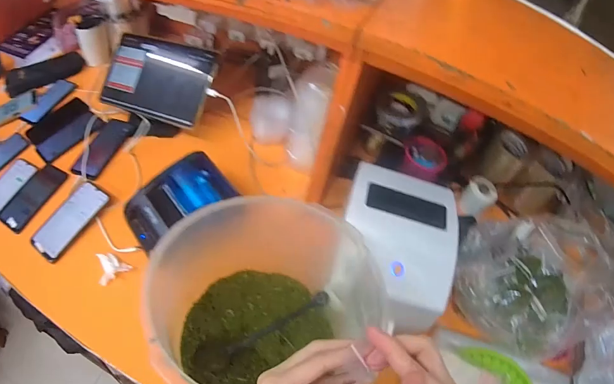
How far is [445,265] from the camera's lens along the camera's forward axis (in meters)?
0.522

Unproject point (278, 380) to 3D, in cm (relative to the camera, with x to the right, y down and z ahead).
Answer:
(-1.9, 12.7, 24.1)

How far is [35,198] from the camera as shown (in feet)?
2.118

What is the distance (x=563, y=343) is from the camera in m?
0.561

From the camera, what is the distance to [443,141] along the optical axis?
0.829 m

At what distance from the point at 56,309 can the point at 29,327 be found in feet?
2.950

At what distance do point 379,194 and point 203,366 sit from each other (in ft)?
1.163

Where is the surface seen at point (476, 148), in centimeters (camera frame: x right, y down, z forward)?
(38.4, -9.9, 82.2)

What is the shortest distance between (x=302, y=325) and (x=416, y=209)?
0.779ft

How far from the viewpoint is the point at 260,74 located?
2.896 feet

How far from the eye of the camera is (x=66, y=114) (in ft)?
2.622

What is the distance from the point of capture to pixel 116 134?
779 mm

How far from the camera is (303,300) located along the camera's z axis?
540 millimetres

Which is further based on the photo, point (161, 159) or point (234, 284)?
point (161, 159)

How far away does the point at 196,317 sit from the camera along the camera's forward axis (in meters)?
0.520

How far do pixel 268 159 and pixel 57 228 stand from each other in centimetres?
44.5

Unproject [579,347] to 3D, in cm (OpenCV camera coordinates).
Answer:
(59.0, 32.6, 63.6)

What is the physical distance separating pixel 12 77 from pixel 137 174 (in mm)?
600

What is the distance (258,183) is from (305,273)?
28.3cm

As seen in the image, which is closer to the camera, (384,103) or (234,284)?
(234,284)

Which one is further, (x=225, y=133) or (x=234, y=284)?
(x=225, y=133)
